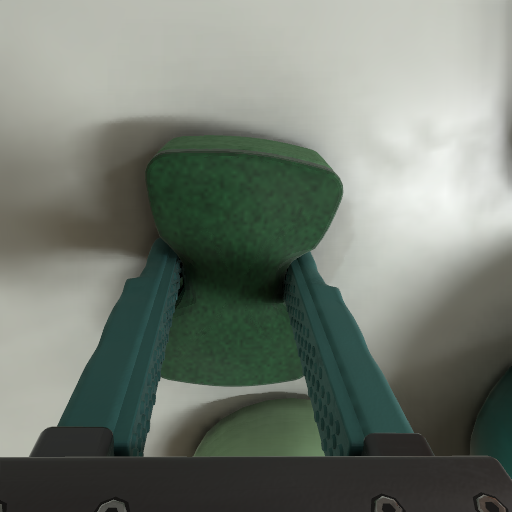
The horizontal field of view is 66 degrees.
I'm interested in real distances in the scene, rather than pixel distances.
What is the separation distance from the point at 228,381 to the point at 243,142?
0.313 ft

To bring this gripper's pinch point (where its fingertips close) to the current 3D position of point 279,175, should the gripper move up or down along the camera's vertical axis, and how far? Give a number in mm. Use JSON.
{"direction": "up", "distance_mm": 27}

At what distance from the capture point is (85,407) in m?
0.08

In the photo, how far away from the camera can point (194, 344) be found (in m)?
0.15

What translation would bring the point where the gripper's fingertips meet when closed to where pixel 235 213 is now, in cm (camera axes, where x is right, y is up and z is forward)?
(0.3, 1.5, -3.6)

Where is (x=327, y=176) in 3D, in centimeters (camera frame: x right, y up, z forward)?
(2.3, 2.6, 12.9)

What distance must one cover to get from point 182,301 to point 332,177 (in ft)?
0.23

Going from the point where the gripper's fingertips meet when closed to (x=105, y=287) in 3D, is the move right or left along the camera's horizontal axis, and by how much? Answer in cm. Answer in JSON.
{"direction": "left", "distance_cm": 5.8}

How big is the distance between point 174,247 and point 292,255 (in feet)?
0.14

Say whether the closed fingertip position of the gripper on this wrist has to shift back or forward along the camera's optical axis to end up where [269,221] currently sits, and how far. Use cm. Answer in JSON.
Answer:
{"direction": "back", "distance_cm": 3.4}

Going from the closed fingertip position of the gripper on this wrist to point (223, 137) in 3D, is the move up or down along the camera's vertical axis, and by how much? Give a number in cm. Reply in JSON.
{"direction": "up", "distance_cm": 4.4}

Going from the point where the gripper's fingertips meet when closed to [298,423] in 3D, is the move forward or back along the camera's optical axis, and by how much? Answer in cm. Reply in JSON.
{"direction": "forward", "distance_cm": 2.8}

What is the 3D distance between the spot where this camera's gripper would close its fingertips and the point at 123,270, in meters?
0.05

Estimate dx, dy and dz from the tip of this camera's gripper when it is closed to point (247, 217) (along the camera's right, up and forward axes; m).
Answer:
(0.007, 0.014, -0.035)

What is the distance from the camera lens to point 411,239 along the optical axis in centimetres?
17.8

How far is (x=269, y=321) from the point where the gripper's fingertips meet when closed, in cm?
3.3

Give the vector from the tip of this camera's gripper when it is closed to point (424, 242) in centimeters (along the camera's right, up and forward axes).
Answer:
(8.7, 0.7, 1.1)

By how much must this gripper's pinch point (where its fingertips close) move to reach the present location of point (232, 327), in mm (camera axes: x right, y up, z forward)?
(1, -27, -16)

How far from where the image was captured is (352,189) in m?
0.17

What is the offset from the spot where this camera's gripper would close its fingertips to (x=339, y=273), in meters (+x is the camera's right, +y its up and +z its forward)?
(0.049, -0.008, 0.015)
